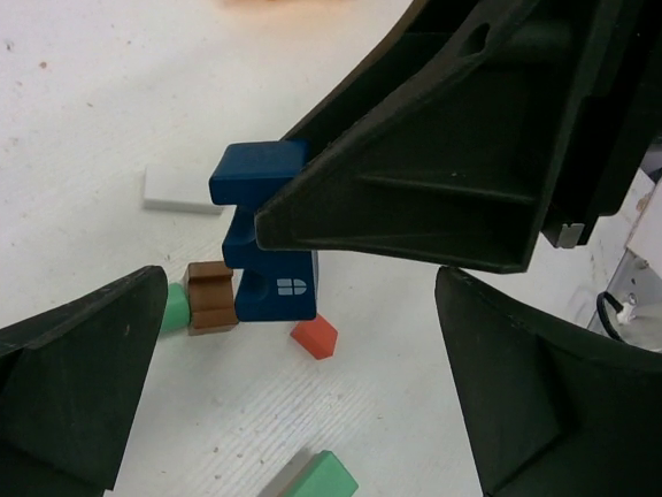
Which way would a fan aimed from the green cylinder at (177, 306) at the green brick at (322, 478) push the air, left or right as seen by the camera?
(A) right
(B) left
(A)
Suppose a detector swapped the horizontal pixel positions of the green brick at (322, 478) and the green cylinder at (177, 306), with x growing rightward. Would the x-value it gives the green brick at (322, 478) be too small or too large?
(A) too small
(B) too large
(A)
Is the brown block at (210, 298) more or less of a hazard to an arm working on the right side of the view than to one on the left?
(A) less
(B) more
(A)
